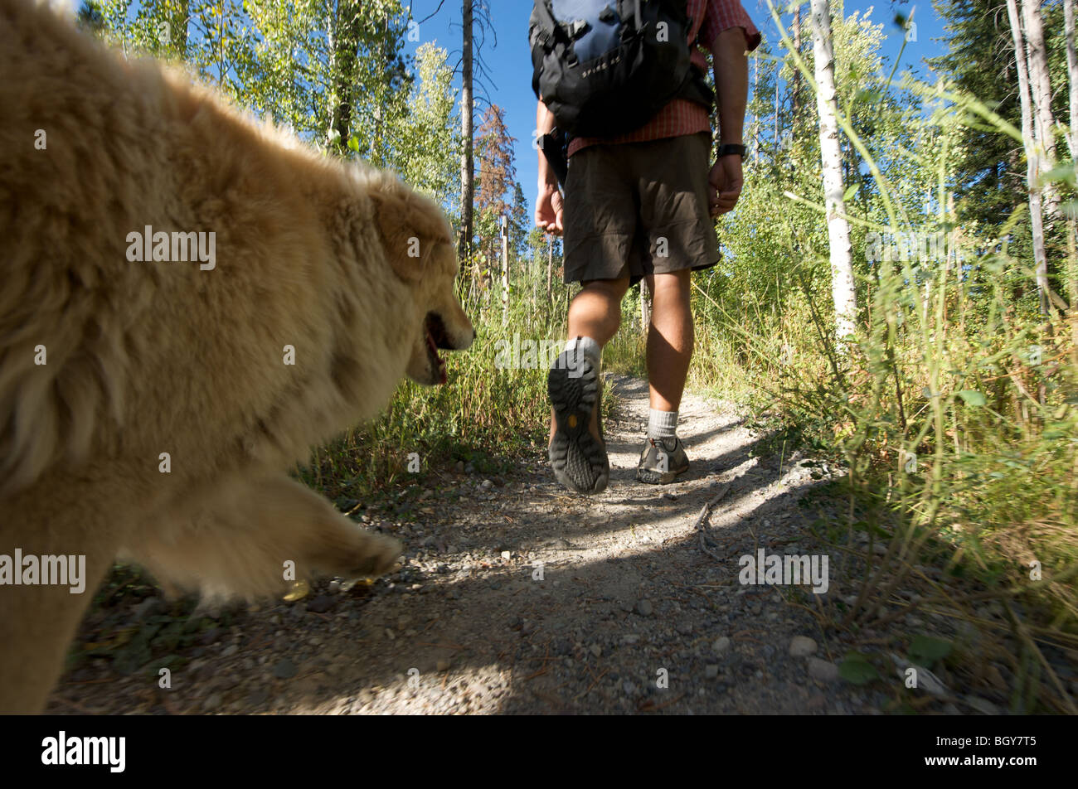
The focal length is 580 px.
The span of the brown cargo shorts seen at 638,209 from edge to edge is 39.8 centimeters.
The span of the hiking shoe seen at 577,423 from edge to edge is 10.3 centimeters.
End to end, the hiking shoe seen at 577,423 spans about 31.0 centimeters.
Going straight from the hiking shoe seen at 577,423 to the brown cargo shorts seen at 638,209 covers 58.2 centimeters.
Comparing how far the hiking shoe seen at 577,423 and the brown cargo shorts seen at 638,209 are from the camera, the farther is the brown cargo shorts.
